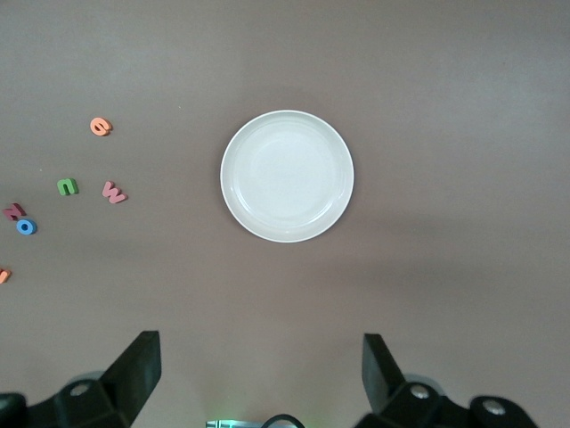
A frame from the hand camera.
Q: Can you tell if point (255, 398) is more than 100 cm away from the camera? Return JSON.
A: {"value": false}
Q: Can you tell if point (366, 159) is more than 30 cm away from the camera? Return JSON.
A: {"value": true}
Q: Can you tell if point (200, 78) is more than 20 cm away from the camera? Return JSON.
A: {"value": true}
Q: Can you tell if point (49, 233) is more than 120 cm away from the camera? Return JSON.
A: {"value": false}
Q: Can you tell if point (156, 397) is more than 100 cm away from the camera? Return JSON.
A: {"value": false}
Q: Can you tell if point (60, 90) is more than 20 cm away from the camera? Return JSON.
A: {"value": true}
